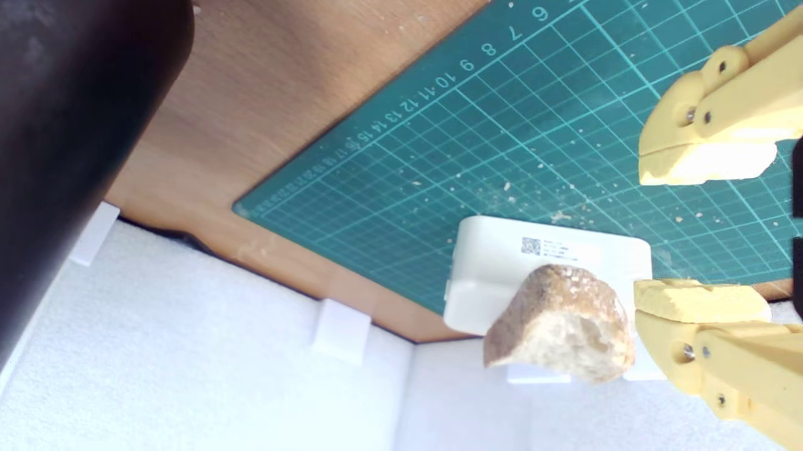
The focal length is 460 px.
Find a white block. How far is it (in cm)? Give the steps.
Position in the image: (344, 323)
Edge pixels: (335, 357), (347, 306)
Size in the image = √((347 − 335)² + (357 − 306)²) = 52 px
Actual size ≈ 6.7 cm
Depth = focal length × actual size ÷ size in the image = 460 × 6.7 ÷ 52 = 59.3 cm
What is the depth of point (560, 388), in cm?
50.9
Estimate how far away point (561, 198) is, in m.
0.315
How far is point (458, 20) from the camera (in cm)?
21.8
